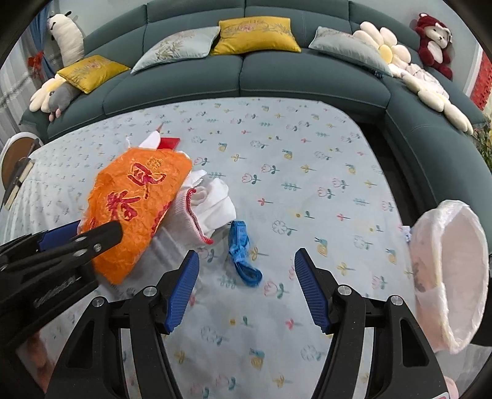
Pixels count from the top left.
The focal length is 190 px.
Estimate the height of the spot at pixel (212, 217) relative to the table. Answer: 2.7 centimetres
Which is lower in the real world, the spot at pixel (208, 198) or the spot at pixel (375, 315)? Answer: the spot at pixel (208, 198)
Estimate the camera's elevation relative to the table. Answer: 18.8 centimetres
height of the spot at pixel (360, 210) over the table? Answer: 0.0 centimetres
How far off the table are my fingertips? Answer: 5.8 centimetres
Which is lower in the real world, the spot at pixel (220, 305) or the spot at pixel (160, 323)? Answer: the spot at pixel (220, 305)
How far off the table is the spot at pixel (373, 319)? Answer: 10.7 centimetres
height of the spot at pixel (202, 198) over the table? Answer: 4.3 centimetres
